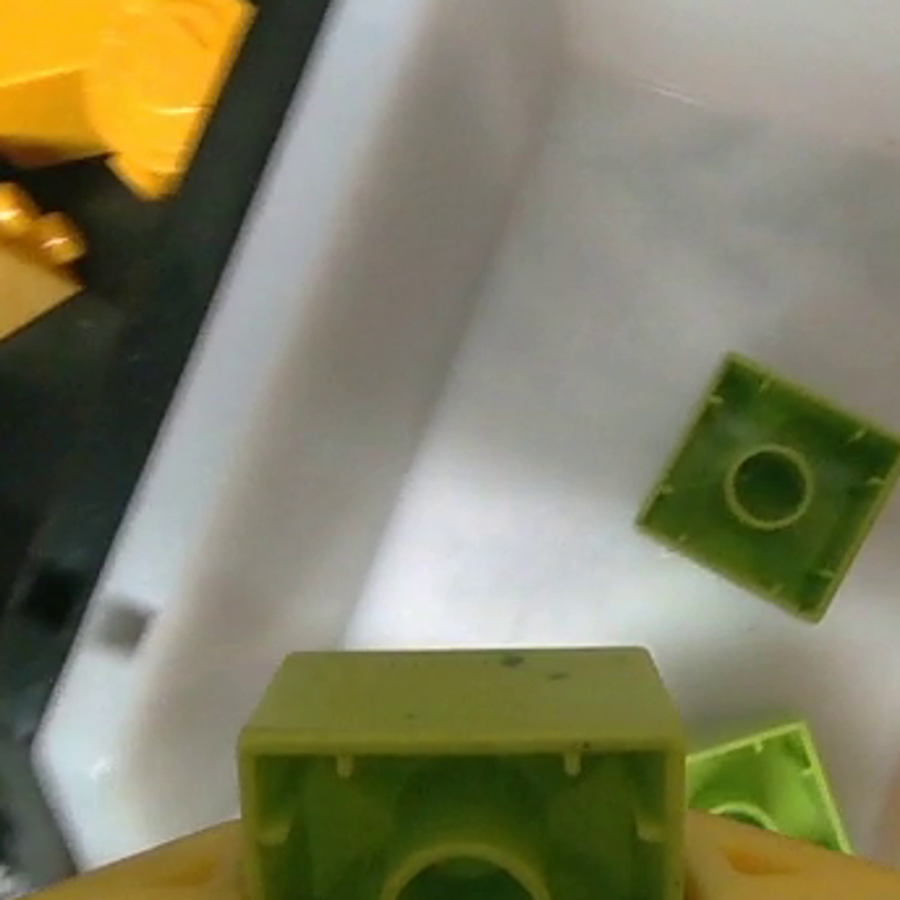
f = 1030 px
To protect a centred gripper from the white rectangular bin at (846, 30), on which side should a bumper pad go, left or right?
=> right
Suppose the white rectangular bin at (846, 30) gets flicked horizontally so it crosses the whole picture before leaving. Does it go left or right?
=> left
